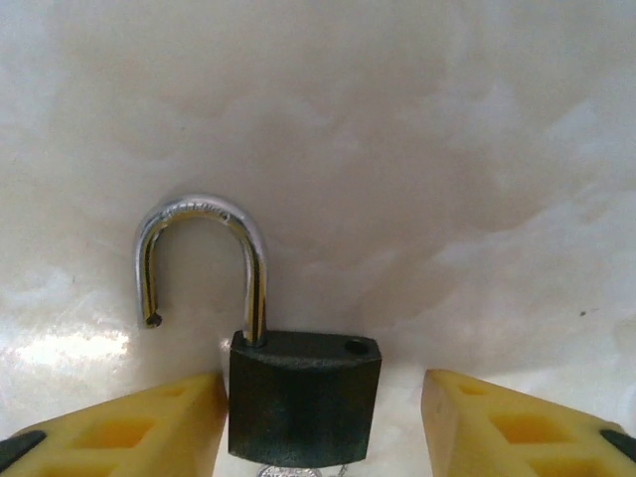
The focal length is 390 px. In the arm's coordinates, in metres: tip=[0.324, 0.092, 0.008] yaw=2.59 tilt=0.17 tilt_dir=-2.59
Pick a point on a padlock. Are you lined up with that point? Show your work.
Padlock: at (303, 388)
Spot straight below the gripper: (320, 390)
Offset right in the image ≈ -0.005 m
Offset up in the image ≈ 0.010 m
Image right, in the arm's axes = (cos(yaw), sin(yaw)) = (cos(2.59), sin(2.59)) = (-0.852, 0.524)
Image up, in the arm's axes = (-sin(yaw), cos(yaw)) = (-0.524, -0.852)
Move = offset right × image right + offset up × image up = -0.005 × (-0.852, 0.524) + 0.010 × (-0.524, -0.852) = (-0.001, -0.011) m
New position = tip + move = (0.324, 0.092) + (-0.001, -0.011) = (0.323, 0.081) m
Distance to move = √((-0.001)² + (-0.011)²) = 0.011 m
Lined up (within 0.02 m)? 0.011 < 0.02, so yes
